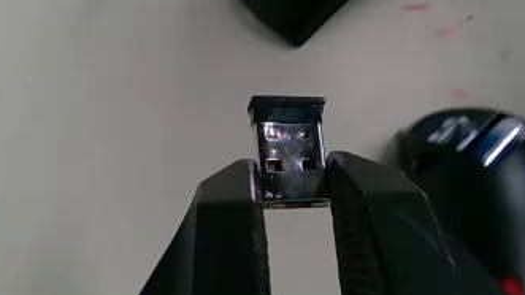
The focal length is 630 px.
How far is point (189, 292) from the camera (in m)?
0.07
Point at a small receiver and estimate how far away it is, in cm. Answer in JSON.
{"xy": [289, 149], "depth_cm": 10.1}
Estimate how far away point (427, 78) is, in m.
0.26
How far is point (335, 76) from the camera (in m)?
0.27
